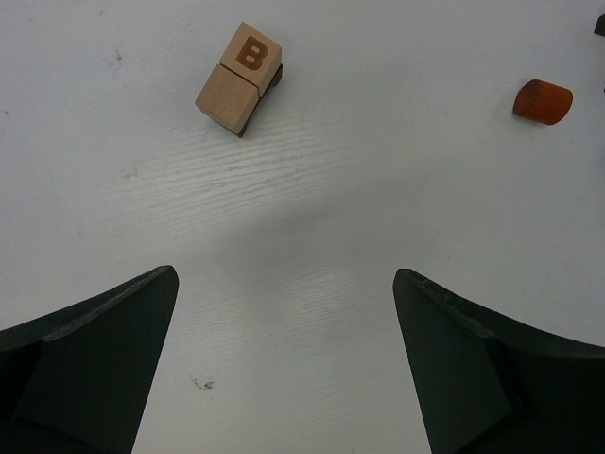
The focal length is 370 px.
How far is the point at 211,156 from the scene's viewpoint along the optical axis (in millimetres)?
295

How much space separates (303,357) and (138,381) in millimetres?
217

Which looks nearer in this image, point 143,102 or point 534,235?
point 143,102

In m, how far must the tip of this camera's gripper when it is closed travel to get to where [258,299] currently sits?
0.166

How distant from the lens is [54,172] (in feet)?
0.944

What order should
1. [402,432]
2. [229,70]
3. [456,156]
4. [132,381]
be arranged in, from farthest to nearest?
[402,432], [456,156], [229,70], [132,381]

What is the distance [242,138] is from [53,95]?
148 millimetres

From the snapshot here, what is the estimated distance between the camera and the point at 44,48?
27.8 cm

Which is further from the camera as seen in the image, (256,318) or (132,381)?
(256,318)

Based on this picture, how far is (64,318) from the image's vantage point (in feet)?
0.296

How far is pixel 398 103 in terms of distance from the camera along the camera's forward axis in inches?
11.85

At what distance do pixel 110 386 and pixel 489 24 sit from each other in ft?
1.177

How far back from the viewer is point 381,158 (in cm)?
30.4

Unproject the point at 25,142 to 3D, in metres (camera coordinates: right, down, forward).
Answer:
(-0.212, -0.070, 0.284)

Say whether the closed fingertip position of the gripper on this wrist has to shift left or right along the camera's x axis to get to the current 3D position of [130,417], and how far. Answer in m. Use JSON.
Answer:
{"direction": "left", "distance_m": 0.045}

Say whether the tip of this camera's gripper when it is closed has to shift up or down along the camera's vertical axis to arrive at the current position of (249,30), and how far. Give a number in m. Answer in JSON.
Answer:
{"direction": "up", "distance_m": 0.145}

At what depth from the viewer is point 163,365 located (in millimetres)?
309

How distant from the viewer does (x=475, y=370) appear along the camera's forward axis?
8.1 cm

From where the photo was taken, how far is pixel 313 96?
0.971 ft

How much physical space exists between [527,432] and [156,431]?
1.070 feet

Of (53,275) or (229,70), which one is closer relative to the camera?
(229,70)

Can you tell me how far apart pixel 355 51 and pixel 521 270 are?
0.235m

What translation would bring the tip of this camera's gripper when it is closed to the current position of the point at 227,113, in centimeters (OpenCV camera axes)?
(-4.0, -9.3, 8.6)

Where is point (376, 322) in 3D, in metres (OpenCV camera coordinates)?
(0.067, 0.077, 0.318)

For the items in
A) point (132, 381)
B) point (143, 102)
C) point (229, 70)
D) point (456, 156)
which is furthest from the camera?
point (456, 156)

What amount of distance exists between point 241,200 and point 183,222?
0.164 feet

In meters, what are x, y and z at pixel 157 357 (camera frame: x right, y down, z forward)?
(-0.051, 0.045, 0.132)
